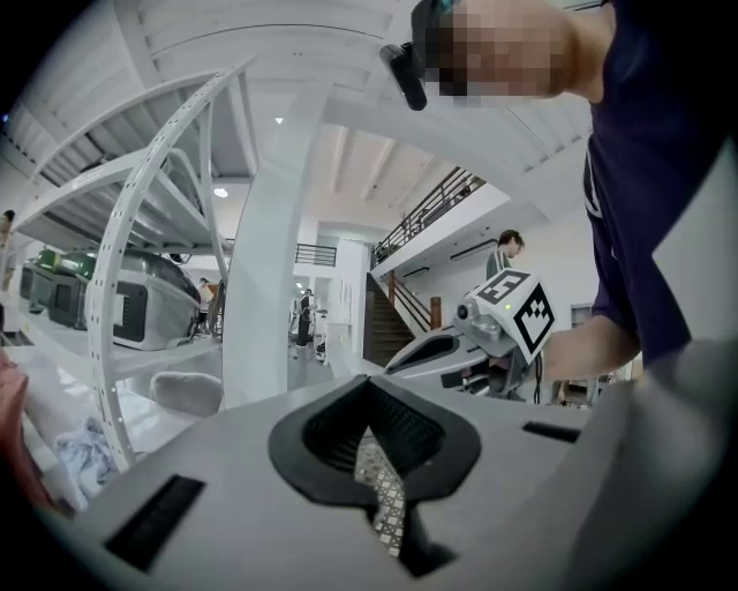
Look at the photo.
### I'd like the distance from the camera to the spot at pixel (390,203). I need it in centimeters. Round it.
605 centimeters

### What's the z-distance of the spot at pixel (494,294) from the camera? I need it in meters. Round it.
0.16 meters

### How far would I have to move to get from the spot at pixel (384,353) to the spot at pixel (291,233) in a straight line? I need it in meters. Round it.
2.79 meters

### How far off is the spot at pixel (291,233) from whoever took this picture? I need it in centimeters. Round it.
66 centimeters

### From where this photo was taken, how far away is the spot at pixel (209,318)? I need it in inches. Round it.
23 inches

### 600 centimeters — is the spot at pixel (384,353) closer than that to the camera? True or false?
true

